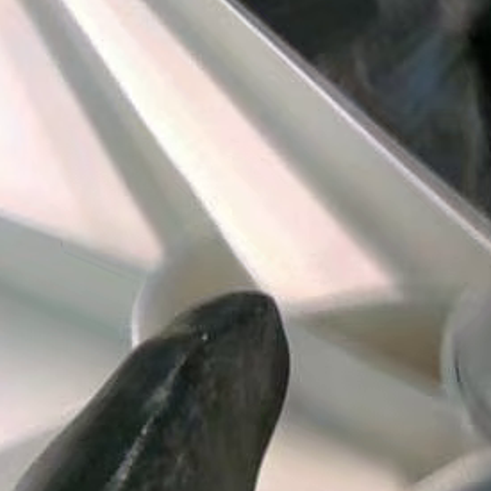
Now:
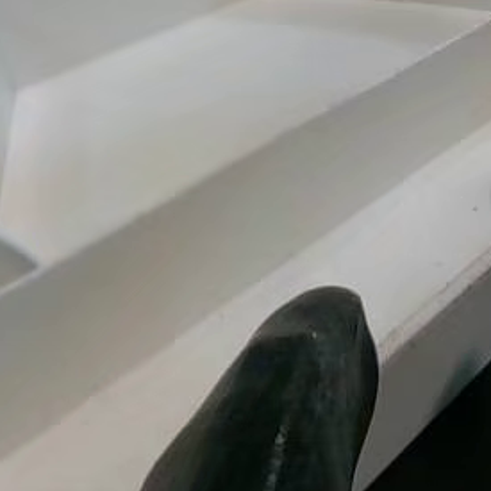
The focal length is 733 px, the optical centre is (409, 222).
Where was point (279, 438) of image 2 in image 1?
on the gripper
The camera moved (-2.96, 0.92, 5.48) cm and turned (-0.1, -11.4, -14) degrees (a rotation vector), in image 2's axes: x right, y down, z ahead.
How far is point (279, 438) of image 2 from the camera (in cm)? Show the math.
Same point in image 1: it moves with the camera, so can't triangulate
Depth by eye ≈ 6.5 cm
